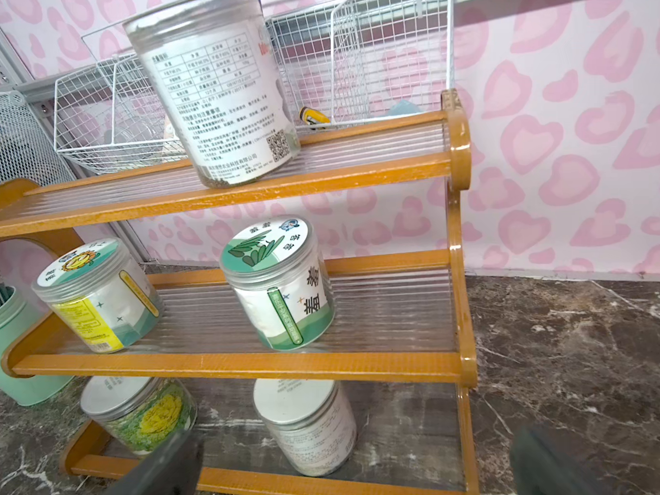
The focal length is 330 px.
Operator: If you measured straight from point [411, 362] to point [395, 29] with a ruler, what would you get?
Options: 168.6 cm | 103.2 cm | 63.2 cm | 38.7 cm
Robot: 38.7 cm
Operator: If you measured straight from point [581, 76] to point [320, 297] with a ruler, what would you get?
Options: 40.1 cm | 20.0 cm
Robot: 40.1 cm
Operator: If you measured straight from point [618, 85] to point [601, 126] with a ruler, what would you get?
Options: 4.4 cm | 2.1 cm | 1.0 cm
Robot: 4.4 cm
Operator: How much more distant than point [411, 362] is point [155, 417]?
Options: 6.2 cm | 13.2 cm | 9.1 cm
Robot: 13.2 cm
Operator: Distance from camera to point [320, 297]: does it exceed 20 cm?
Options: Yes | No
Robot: Yes
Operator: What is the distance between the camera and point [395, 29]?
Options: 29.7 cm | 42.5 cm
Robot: 42.5 cm
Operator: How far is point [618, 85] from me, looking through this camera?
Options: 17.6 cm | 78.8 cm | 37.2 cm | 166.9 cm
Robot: 37.2 cm
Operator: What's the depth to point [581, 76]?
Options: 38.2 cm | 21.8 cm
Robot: 38.2 cm
